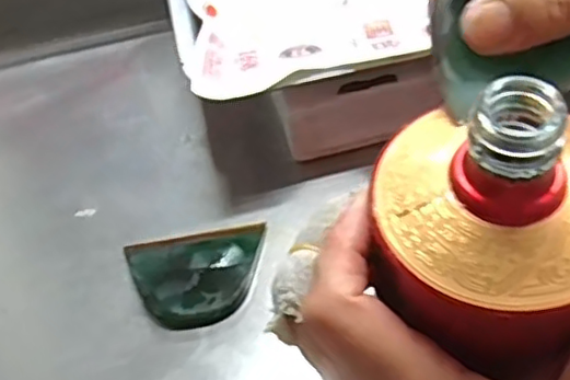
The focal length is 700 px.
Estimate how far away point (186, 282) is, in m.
0.402
